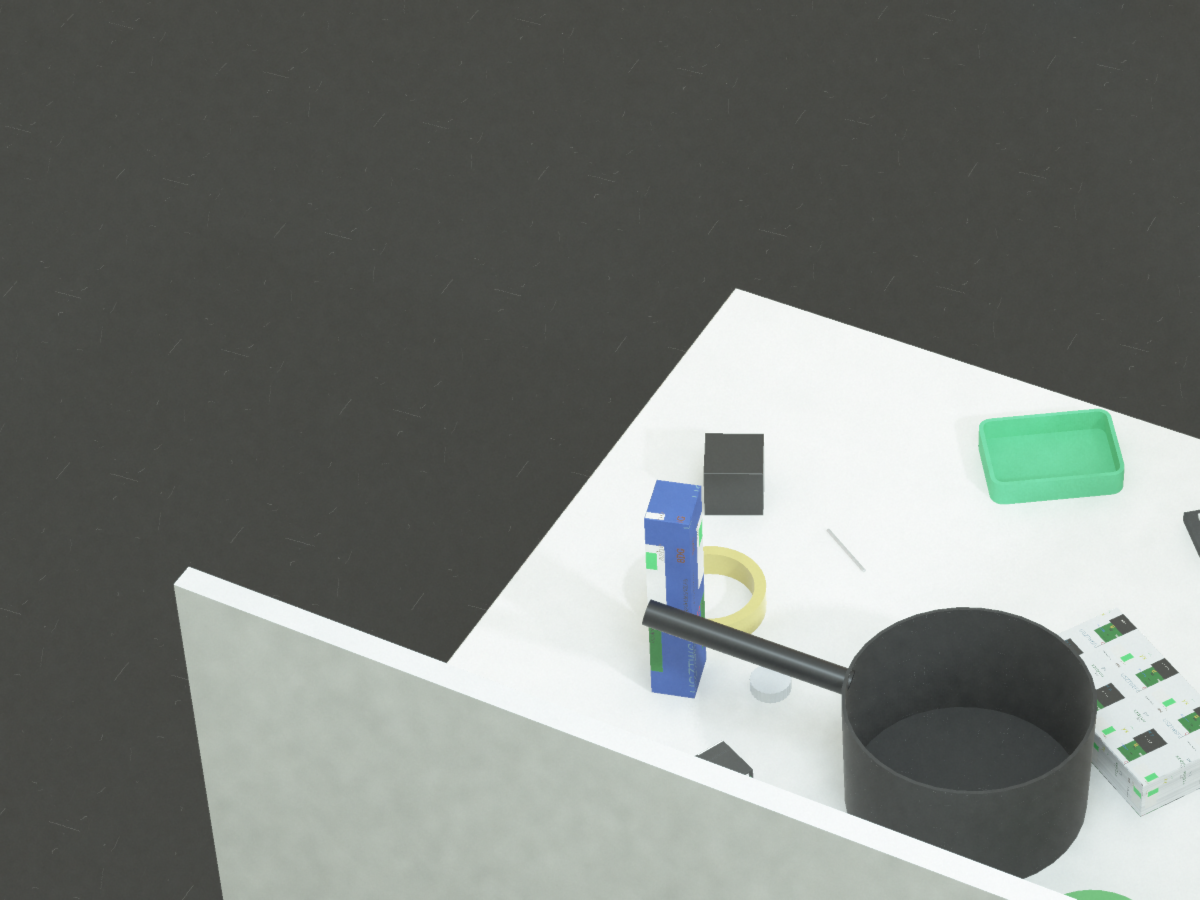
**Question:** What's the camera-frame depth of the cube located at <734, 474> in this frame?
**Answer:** It's 11.4ft away.

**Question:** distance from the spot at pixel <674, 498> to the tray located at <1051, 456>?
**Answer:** Somewhere around 1.5ft.

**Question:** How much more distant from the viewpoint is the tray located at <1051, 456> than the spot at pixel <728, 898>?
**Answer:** Approximately 2.3ft.

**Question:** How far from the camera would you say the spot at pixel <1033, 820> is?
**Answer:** About 10.4ft from the camera.

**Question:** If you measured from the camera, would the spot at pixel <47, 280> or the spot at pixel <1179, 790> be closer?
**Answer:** The spot at pixel <1179, 790> is in front.

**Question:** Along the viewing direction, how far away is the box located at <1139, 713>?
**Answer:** The box located at <1139, 713> sits about 10.7ft away.

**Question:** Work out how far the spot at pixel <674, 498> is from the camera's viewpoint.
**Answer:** The camera is 10.6ft from the spot at pixel <674, 498>.

